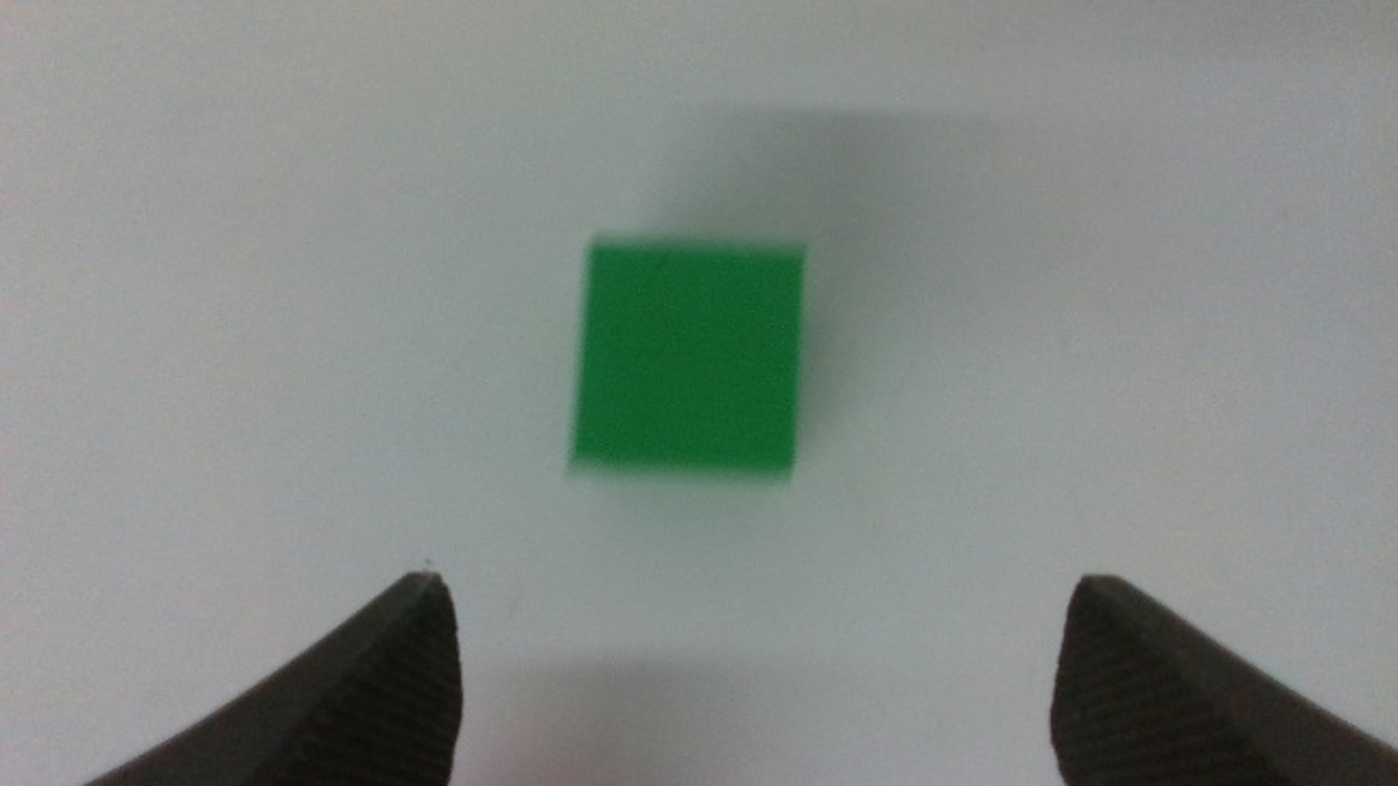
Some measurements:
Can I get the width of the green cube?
1.8 inches

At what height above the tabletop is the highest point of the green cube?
2.1 inches

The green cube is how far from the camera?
8.3 inches

